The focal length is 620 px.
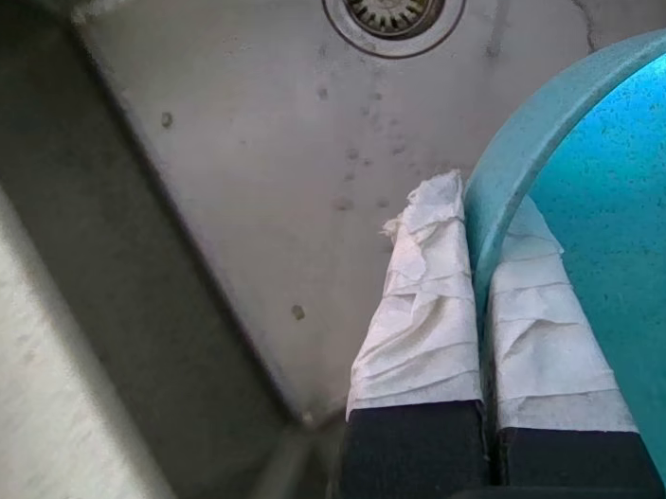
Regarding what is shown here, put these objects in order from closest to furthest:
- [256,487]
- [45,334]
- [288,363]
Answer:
[45,334] → [256,487] → [288,363]

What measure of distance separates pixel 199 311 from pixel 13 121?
6.40 inches

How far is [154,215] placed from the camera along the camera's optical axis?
1.466 feet

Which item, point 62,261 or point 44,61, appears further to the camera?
point 44,61

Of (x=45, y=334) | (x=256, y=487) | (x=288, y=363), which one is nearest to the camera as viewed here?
(x=45, y=334)

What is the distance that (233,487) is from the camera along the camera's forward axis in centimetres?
33.2

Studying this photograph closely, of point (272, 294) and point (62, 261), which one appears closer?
point (62, 261)

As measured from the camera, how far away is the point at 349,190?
476mm

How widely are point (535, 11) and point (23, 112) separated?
365mm

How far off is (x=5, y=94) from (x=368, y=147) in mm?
241

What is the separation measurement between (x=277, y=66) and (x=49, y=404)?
1.010 ft

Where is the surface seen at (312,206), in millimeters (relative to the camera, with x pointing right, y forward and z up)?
(-15, 478, 33)

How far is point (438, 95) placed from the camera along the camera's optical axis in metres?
0.472

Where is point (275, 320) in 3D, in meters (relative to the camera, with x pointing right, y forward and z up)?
(-0.042, 0.475, -0.053)

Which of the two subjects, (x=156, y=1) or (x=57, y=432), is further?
(x=156, y=1)

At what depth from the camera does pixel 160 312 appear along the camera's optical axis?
0.371 m

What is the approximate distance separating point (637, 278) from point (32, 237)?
24.7cm

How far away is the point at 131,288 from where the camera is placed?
351mm

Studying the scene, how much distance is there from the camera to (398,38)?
1.566ft

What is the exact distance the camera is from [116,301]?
0.326m

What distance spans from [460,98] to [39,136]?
11.43 inches

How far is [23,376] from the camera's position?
0.268 meters

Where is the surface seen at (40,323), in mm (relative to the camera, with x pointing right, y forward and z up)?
(-119, 268, -30)
